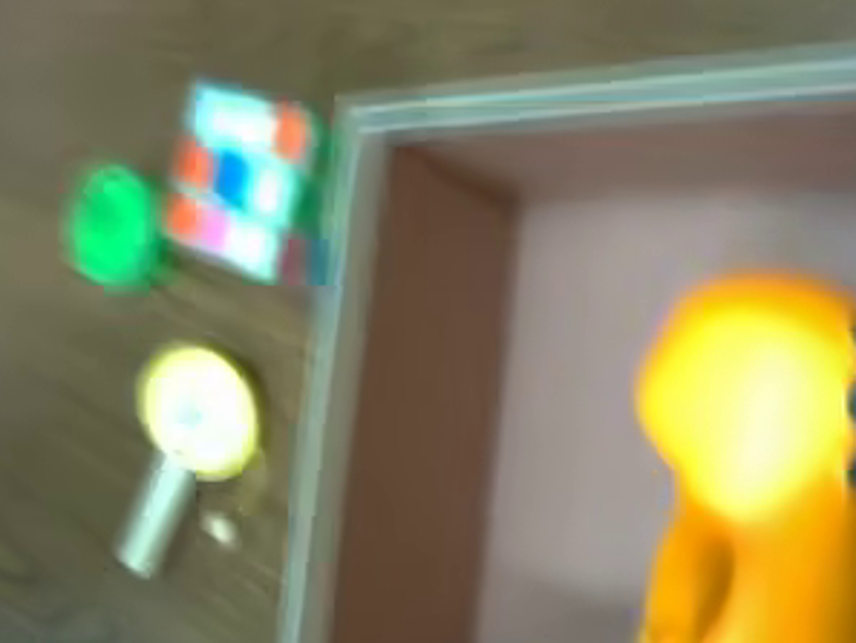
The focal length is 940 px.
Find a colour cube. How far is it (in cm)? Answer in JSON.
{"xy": [240, 206], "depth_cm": 31.6}
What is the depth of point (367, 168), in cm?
26.2
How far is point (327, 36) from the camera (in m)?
0.381
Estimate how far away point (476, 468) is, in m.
0.312
